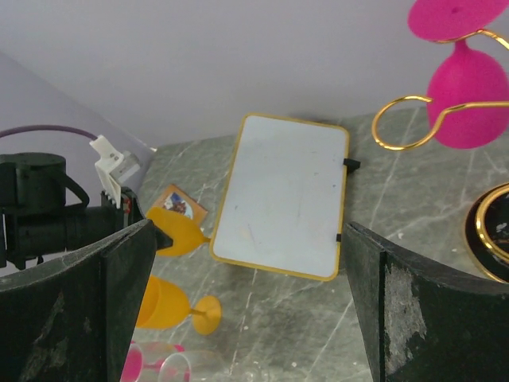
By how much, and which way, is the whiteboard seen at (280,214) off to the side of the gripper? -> Best guess: 3.6 centimeters right.
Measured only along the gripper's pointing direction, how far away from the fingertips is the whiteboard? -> 22.6 centimeters in the pointing direction.
